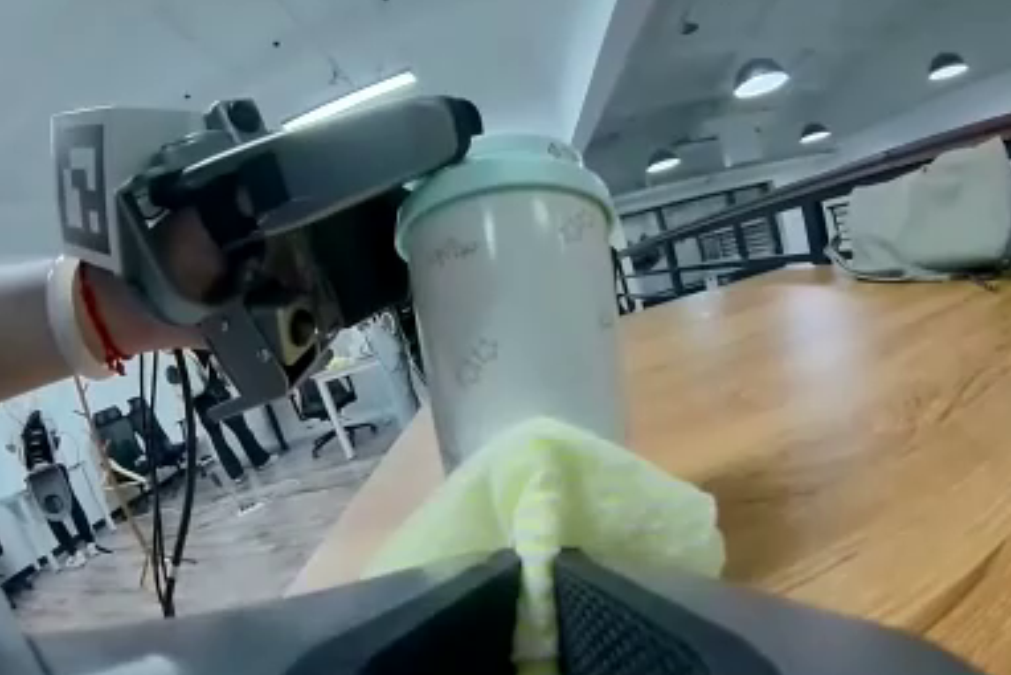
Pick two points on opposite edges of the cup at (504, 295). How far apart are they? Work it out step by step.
True size ≈ 7.2 cm
Edge pixels: (417, 311), (612, 277)
Size in the image = √((612 - 417)² + (311 - 277)²) = 198 px
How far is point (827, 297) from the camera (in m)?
0.573
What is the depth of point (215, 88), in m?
2.757
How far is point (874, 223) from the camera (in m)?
0.560
